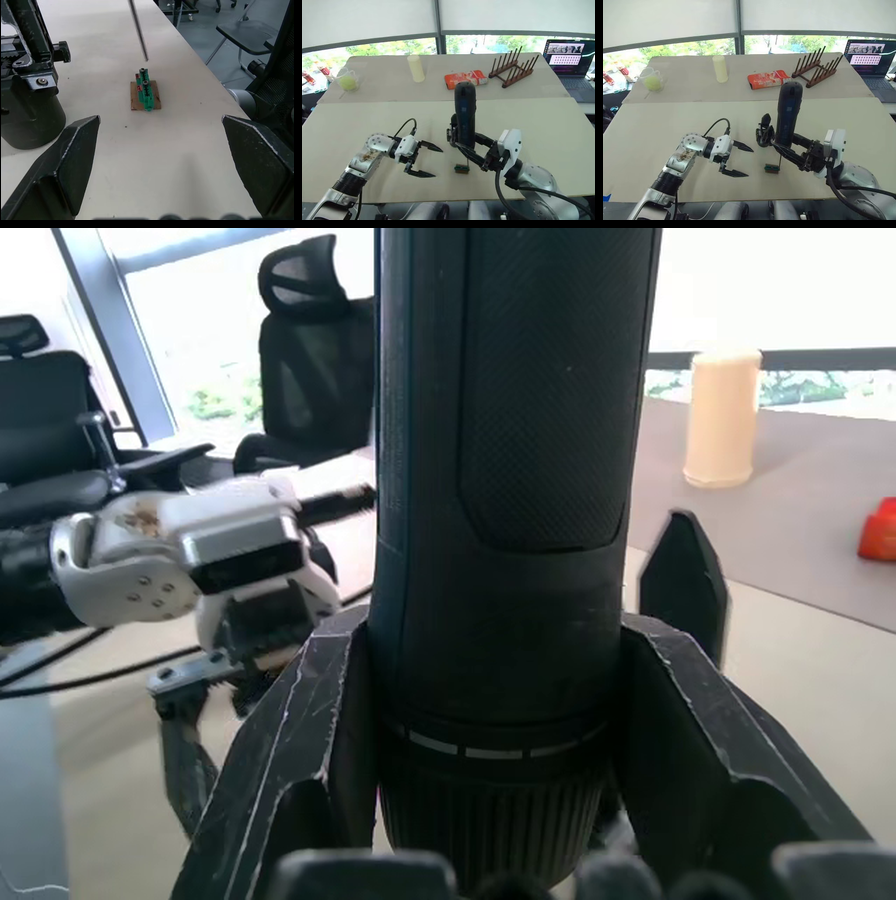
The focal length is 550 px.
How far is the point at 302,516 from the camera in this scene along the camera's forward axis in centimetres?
22.4

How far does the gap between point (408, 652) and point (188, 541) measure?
147mm

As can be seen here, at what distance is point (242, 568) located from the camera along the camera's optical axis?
20.3 centimetres

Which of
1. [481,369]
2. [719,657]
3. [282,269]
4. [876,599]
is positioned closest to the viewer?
[481,369]

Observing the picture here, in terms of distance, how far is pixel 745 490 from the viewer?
1.631 feet

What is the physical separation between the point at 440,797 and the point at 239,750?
0.098ft

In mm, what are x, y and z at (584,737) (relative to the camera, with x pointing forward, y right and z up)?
(78, 19, -25)

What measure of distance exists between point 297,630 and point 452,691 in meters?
0.169

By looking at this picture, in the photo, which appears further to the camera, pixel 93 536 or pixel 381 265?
pixel 93 536

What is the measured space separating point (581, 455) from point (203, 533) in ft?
0.536

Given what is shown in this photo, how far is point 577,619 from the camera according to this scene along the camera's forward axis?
0.070 m

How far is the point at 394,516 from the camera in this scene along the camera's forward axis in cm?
7.0

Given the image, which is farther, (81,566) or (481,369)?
(81,566)

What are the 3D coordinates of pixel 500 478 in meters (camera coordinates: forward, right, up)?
(0.064, 0.006, 0.010)

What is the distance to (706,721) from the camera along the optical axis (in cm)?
6.1

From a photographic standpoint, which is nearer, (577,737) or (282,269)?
(577,737)

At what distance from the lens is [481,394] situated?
61mm

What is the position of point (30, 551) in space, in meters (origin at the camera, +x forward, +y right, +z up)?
(0.260, -0.202, 0.004)

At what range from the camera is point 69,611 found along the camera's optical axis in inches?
10.64

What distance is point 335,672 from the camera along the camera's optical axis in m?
0.071

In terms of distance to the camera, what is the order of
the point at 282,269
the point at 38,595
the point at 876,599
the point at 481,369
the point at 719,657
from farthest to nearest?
the point at 282,269, the point at 876,599, the point at 38,595, the point at 719,657, the point at 481,369

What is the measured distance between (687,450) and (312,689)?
537 mm
